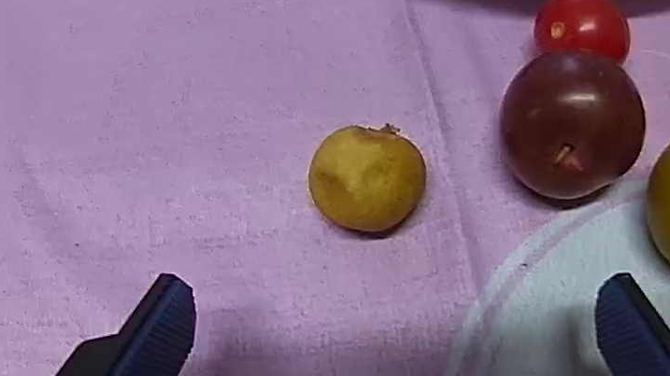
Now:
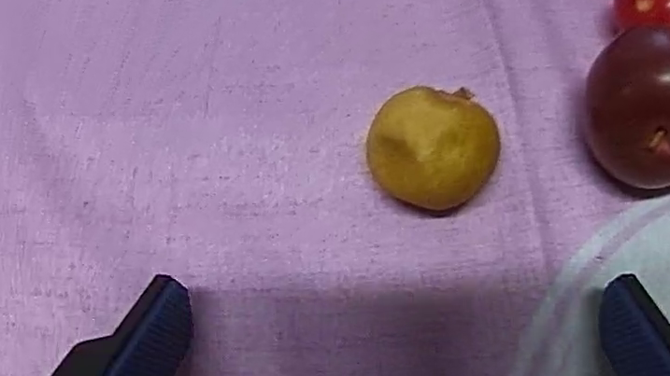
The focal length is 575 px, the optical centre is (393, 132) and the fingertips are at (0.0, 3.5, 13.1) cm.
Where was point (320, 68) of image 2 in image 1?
[273, 117]
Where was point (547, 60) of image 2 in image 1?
[475, 92]
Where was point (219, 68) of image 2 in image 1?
[188, 123]
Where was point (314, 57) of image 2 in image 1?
[269, 108]
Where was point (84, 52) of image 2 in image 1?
[72, 115]
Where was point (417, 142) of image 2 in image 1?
[346, 175]
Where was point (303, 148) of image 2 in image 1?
[260, 189]
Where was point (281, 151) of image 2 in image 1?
[242, 193]
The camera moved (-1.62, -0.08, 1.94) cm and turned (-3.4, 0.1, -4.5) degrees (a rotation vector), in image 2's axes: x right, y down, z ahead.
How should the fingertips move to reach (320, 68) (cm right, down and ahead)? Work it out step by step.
Match in image 1: (273, 117)
Lens distortion: small
Corrected for the turn = (273, 117) rotated by (3.4, -0.1, 4.5) degrees = (274, 73)
Parallax in x = 274 − 320 = -46 px
Pixels from centre = 274 − 393 = -119 px
Depth = (focal length × move right − pixels from centre × move ahead) / parallax = (575 × (-1.62) − (-119) × 1.94) / (-46) = (-931.5 − (-230.86)) / (-46) = -700.64 / (-46) = 15.2 cm
Right of the camera = (x − centre x) × depth / focal length = (320 − 393) × 15.2 / 575 = -1.9 cm
Down from the camera = (y − centre y) × depth / focal length = (68 − 132) × 15.2 / 575 = -1.7 cm
From the fingertips = (right, down, depth) − fingertips = (-1.9, -1.7, 15.2) − (0.0, 3.5, 13.1) = (-1.9, -5.2, 2.1) cm
Would closing now pinch that exact spot? no
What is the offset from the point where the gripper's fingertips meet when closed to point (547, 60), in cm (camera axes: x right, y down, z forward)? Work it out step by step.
Match in image 1: (475, 92)
Lens distortion: small
Corrected for the turn = (475, 92) rotated by (3.4, -0.1, 4.5) degrees = (479, 64)
Parallax in x = 479 − 547 = -68 px
Pixels from centre = 479 − 393 = 86 px
Depth = (focal length × move right − pixels from centre × move ahead) / parallax = (575 × (-1.62) − 86 × 1.94) / (-68) = (-931.5 − 166.84) / (-68) = -1098.34 / (-68) = 16.2 cm
Right of the camera ≈ 4.5 cm
Down from the camera ≈ -2.1 cm
From the fingertips = (right, down, depth) − fingertips = (4.5, -2.1, 16.2) − (0.0, 3.5, 13.1) = (4.5, -5.6, 3.1) cm
Would closing now pinch that exact spot? no
